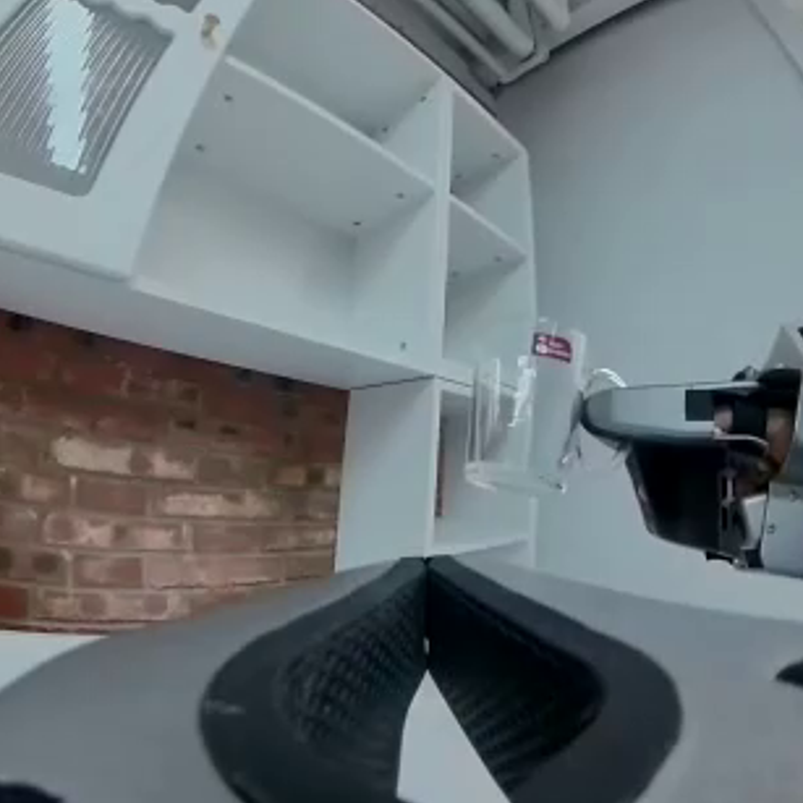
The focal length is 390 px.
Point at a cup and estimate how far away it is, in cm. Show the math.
Pixel: (527, 445)
Edge pixels: (539, 496), (554, 321)
Span in pixels = √((554 − 539)² + (496 − 321)²) = 176 px
True span ≈ 10.9 cm
Depth = focal length × true span / span in pixels = 390 × 10.9 / 176 = 24.2 cm
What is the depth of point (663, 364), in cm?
89.1
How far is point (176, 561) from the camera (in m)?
0.556
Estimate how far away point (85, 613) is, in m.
0.438
